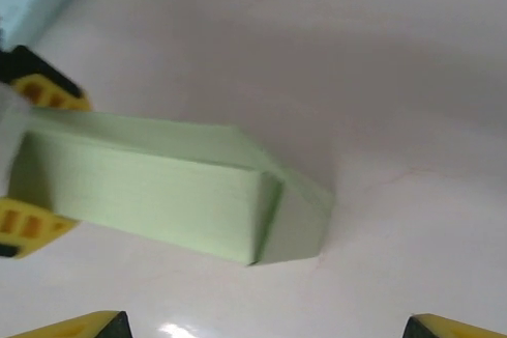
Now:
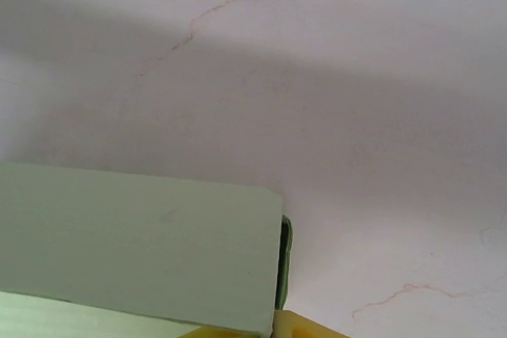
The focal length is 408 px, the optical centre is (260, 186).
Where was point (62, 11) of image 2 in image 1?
out of view
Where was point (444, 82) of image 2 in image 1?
[451, 6]
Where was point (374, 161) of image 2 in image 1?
[388, 72]
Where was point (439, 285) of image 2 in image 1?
[439, 168]
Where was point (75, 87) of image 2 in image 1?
[184, 37]
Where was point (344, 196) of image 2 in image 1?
[363, 100]
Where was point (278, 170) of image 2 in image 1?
[315, 83]
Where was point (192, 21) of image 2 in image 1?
out of view
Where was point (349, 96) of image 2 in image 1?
[371, 25]
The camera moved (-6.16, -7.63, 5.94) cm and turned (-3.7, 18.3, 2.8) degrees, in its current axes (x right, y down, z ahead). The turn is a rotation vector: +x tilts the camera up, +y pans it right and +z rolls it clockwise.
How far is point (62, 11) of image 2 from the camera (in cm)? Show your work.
Same point in image 1: out of view, so can't triangulate
Depth by eye ≈ 21.2 cm
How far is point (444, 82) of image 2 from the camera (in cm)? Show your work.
Same point in image 1: (451, 6)
Lens distortion: small
With the camera's turn undone = (451, 6) rotated by (3.7, -18.3, -2.8) degrees = (303, -15)
Disparity in x = 303 - 444 = -141 px
Pixels from centre = 303 - 260 = 43 px
Depth = (focal length × move right - pixels from centre × move ahead) / disparity = (408 × (-6.16) - 43 × 5.94) / (-141) = (-2513.28 - 255.42) / (-141) = -2768.7 / (-141) = 19.6 cm
